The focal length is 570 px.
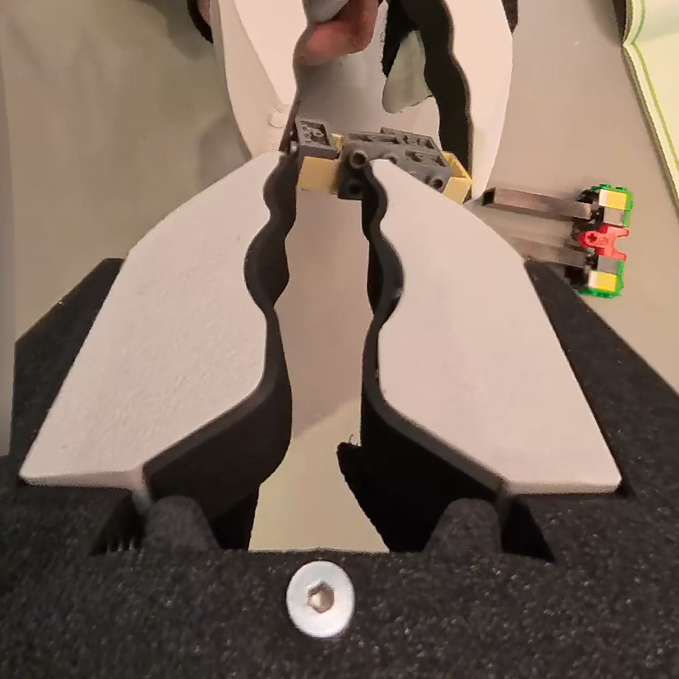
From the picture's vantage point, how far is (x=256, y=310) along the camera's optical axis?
85mm

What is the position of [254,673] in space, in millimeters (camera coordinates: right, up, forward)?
(-7, -25, 52)

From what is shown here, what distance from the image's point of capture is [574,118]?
28.0 cm

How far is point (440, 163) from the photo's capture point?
149 millimetres

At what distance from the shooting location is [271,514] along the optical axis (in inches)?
11.24

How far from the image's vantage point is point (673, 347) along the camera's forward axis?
1.001 ft

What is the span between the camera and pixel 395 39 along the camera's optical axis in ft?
0.611

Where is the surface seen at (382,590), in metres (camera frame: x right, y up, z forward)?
(0.004, -0.021, 0.057)

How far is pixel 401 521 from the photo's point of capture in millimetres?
289

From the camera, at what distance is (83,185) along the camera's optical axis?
0.817ft

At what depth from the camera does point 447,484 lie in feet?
0.239

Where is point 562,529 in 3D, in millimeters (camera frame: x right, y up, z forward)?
(23, -18, 65)
